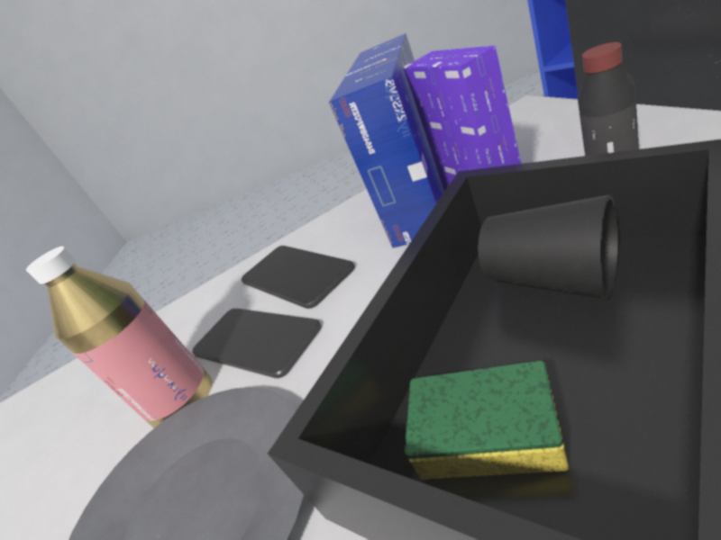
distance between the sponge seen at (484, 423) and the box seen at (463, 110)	28.5 centimeters
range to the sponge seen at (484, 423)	25.5 centimeters
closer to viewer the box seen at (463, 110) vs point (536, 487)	Point (536, 487)
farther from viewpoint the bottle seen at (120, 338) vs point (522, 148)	Point (522, 148)
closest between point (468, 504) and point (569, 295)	Point (468, 504)
